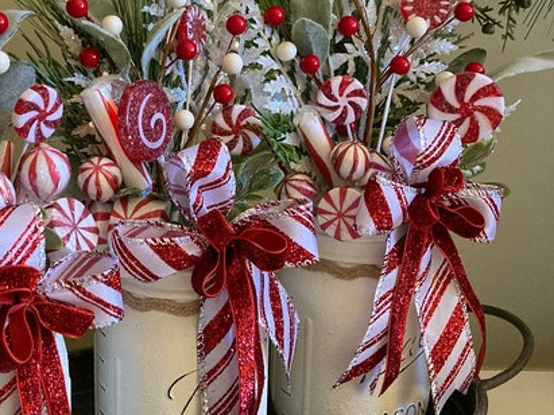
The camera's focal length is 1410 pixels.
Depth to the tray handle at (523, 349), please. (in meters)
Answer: Around 0.78 m.
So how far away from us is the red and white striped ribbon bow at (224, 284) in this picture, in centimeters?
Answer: Around 64 cm.
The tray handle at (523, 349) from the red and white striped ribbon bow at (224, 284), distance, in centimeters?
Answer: Around 23 cm.
